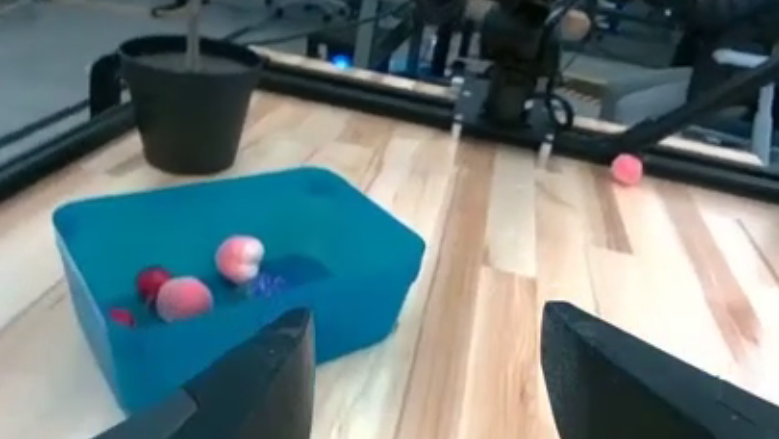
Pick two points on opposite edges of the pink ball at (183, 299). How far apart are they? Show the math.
Physical size: about 3.2 cm
Edges: (156, 299), (212, 299)
Size in the image = 212 - 156 = 56 px
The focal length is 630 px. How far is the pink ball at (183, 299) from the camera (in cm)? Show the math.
Distance from the camera = focal length * physical size / size in the image = 630 * 3.2 / 56 = 36.0 cm
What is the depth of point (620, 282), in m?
0.520
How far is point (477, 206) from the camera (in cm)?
60.2
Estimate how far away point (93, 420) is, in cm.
31.1
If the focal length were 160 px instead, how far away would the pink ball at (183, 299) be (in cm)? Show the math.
Distance from the camera = focal length * physical size / size in the image = 160 * 3.2 / 56 = 9.1 cm
